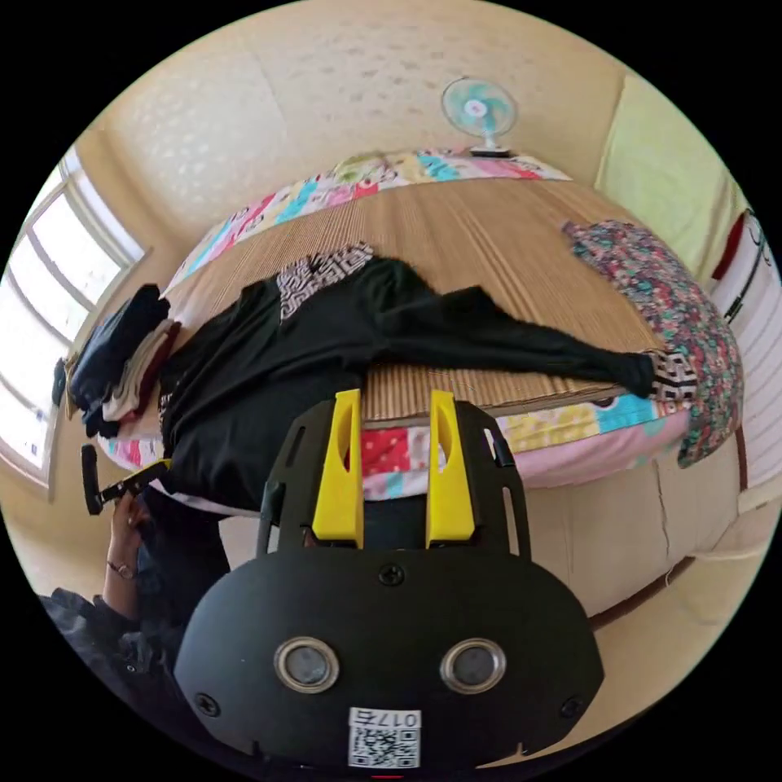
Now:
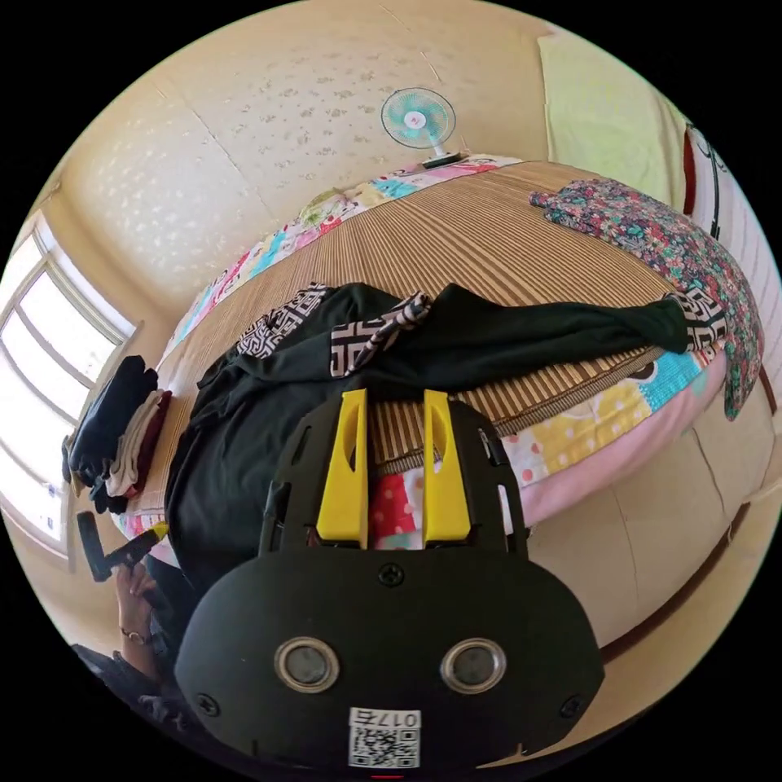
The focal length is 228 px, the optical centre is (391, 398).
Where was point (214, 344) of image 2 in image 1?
[234, 282]
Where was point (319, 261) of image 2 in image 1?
[352, 225]
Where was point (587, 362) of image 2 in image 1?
[560, 381]
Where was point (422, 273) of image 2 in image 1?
[448, 265]
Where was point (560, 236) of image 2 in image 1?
[576, 270]
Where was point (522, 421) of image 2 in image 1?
[500, 411]
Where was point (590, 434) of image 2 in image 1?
[547, 433]
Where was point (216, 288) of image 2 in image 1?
[235, 224]
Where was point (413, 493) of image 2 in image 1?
[411, 444]
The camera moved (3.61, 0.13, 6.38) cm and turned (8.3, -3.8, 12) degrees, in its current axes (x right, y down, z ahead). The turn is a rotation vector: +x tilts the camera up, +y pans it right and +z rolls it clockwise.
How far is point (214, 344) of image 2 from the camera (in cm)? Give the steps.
In image 1: (234, 282)
Lens distortion: too large to triangulate
Estimated depth ≈ 59.4 cm
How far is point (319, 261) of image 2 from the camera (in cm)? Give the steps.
In image 1: (352, 225)
Lens distortion: too large to triangulate
Estimated depth ≈ 56.6 cm
